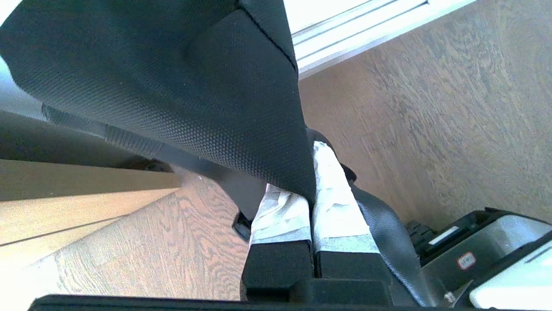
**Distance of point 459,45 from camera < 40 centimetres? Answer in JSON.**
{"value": false}

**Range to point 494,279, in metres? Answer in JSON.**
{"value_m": 0.457}

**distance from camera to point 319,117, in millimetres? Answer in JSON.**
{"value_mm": 799}

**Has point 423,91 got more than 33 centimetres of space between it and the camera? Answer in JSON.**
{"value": true}

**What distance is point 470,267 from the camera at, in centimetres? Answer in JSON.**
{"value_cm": 52.0}

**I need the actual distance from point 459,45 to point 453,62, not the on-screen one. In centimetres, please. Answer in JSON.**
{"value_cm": 5.9}

